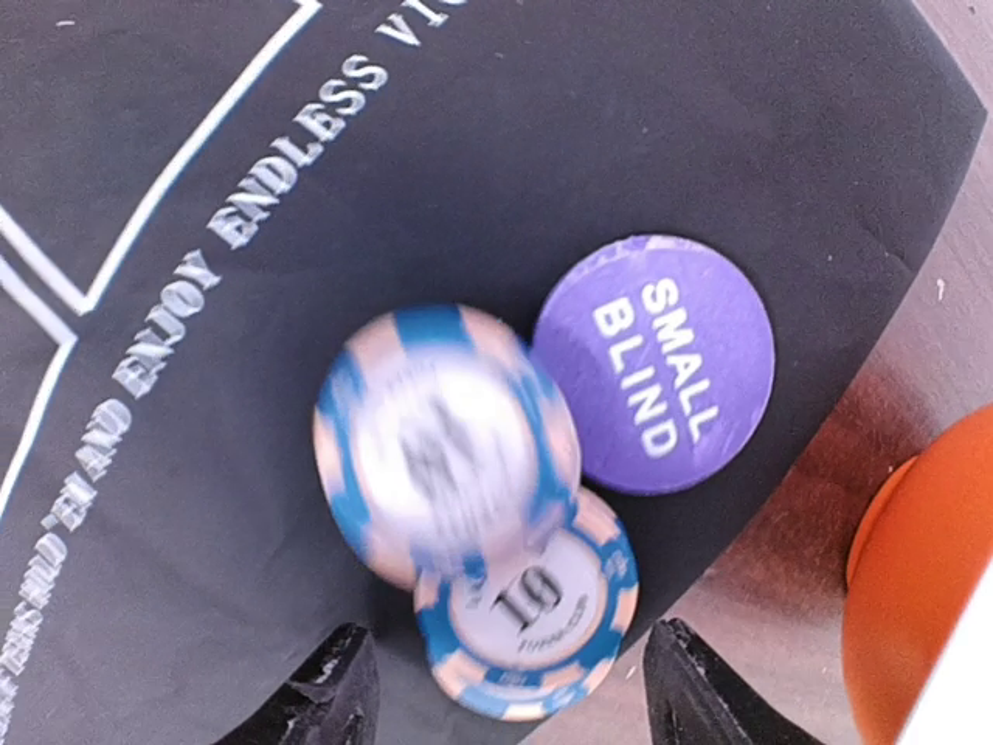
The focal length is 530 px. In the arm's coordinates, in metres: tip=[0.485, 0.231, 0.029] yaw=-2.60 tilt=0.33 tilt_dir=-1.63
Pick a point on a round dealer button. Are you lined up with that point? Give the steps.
Round dealer button: pixel (653, 334)
Going straight down, the gripper lands at: (512, 652)
Offset right in the image ~ 0.027 m
Offset up in the image ~ 0.060 m
Image right, in the arm's axes = (cos(yaw), sin(yaw)) = (cos(-2.60), sin(-2.60)) = (-0.857, -0.516)
Image up, in the arm's axes = (-sin(yaw), cos(yaw)) = (0.516, -0.857)
Move = offset right * image right + offset up * image up = 0.027 * (-0.857, -0.516) + 0.060 * (0.516, -0.857) = (0.008, -0.065) m
Target = tip + move = (0.485, 0.231) + (0.008, -0.065) = (0.493, 0.166) m
Length of the move = sqrt(0.008**2 + (-0.065)**2) = 0.065 m
Lined up (within 0.02 m)? 0.065 >= 0.02, so no
